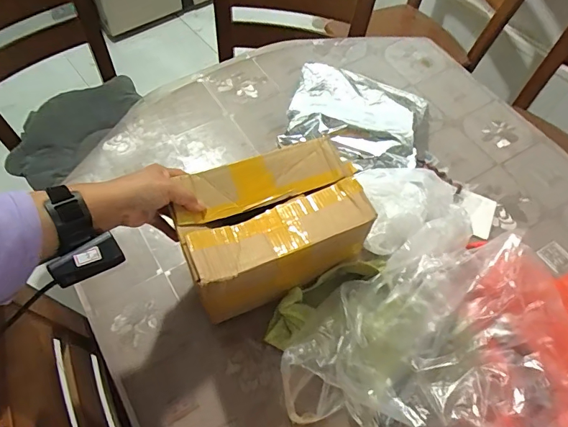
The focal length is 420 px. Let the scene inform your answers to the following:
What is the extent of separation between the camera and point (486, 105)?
85.9cm

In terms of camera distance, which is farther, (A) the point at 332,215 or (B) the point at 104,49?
(B) the point at 104,49

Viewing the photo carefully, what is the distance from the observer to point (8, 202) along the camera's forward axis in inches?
15.48

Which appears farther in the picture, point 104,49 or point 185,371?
point 104,49

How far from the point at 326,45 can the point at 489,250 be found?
2.063 feet

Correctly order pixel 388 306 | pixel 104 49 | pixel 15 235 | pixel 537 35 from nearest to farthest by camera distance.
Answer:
1. pixel 15 235
2. pixel 388 306
3. pixel 104 49
4. pixel 537 35

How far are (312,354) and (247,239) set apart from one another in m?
0.15

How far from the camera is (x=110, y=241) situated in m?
0.43

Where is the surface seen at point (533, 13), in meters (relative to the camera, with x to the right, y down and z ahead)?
(0.780, -0.627, 1.361)

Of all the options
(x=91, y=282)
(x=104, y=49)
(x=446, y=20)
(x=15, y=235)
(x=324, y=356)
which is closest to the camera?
(x=15, y=235)

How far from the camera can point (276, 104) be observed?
0.82m

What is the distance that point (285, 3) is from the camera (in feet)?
3.65

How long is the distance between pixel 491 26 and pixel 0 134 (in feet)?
4.97

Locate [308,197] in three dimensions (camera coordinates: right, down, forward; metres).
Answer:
(0.030, -0.020, 0.529)

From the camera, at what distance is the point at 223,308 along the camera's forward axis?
0.55 meters

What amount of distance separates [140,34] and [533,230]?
207.4 centimetres

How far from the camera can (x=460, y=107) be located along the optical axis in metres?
0.86

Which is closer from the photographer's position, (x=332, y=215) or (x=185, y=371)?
(x=332, y=215)

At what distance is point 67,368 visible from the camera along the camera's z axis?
558 millimetres

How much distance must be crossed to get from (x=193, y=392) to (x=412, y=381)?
0.923ft

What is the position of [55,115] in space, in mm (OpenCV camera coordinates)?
(-661, -283, 1177)

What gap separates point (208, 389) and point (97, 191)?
11.82 inches

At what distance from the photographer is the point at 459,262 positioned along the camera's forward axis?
1.569 feet
